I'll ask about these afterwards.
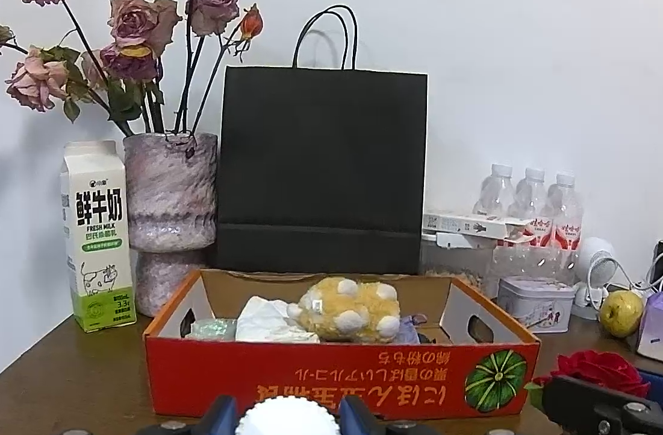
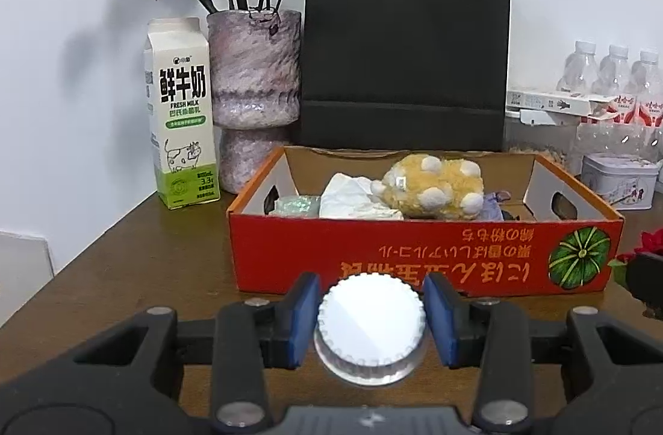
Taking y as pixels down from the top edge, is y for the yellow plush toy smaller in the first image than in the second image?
no
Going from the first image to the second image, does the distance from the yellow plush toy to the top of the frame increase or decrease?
decrease
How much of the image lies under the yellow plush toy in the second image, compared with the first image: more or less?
more
